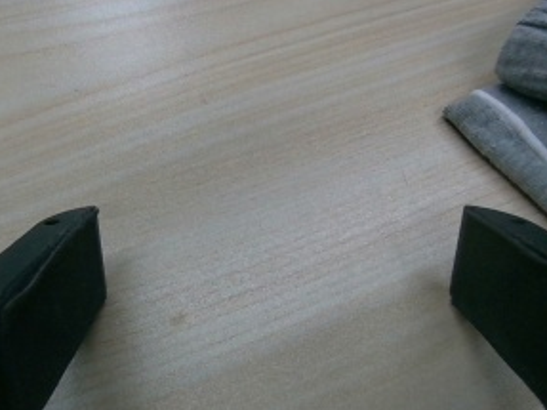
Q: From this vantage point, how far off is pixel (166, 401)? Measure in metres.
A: 0.088
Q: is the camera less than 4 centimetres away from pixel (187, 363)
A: No.
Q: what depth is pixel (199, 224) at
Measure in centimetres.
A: 10.8
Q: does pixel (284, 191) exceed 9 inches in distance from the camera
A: No.
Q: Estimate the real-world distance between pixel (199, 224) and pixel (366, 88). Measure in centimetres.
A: 7.0
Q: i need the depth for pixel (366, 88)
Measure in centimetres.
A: 13.4
